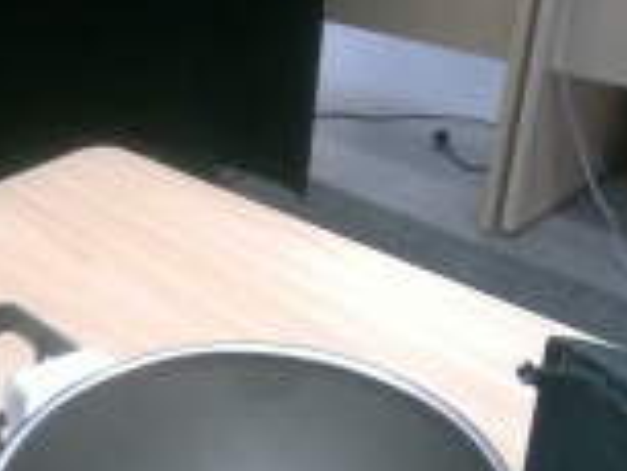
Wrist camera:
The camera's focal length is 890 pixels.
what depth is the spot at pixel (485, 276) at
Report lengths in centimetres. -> 172.7 cm
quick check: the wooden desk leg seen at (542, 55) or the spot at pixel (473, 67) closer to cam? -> the wooden desk leg seen at (542, 55)
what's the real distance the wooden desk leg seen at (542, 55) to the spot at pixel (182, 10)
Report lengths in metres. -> 0.642 m
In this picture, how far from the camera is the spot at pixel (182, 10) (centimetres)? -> 134.0 cm
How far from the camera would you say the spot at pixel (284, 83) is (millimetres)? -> 1478 mm
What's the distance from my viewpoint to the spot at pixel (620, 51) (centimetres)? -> 160.7 cm
